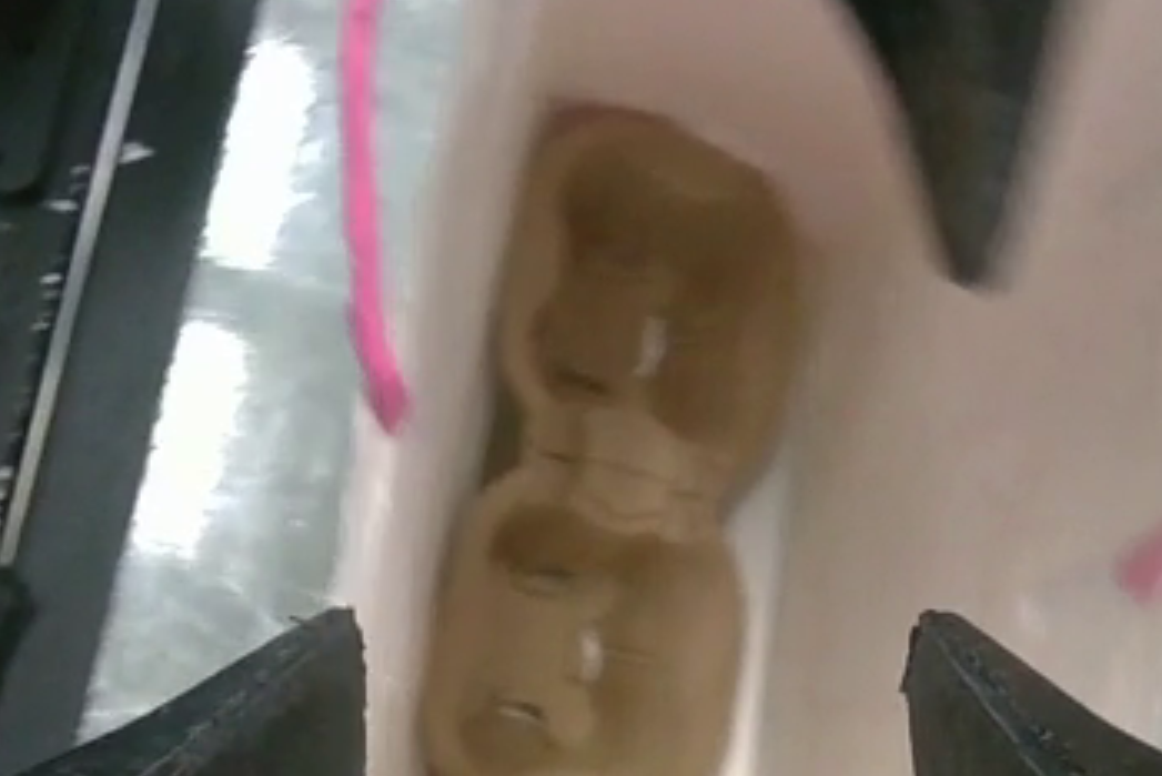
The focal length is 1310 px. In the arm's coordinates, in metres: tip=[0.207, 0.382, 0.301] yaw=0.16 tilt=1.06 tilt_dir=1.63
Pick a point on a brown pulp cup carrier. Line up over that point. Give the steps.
Brown pulp cup carrier: at (590, 491)
Where the gripper would land: (511, 690)
Gap right in the image ≈ 0.023 m
Gap up in the image ≈ 0.061 m
Image right, in the arm's axes = (cos(yaw), sin(yaw)) = (cos(0.16), sin(0.16)) = (0.987, 0.159)
Image up, in the arm's axes = (-sin(yaw), cos(yaw)) = (-0.159, 0.987)
Move = gap right × image right + gap up × image up = 0.023 × (0.987, 0.159) + 0.061 × (-0.159, 0.987) = (0.013, 0.064) m
Target = tip + move = (0.207, 0.382) + (0.013, 0.064) = (0.220, 0.446) m
Length of the move = √(0.013² + 0.064²) = 0.065 m
Lined up already (within 0.02 m)? 0.065 ≥ 0.02, so no
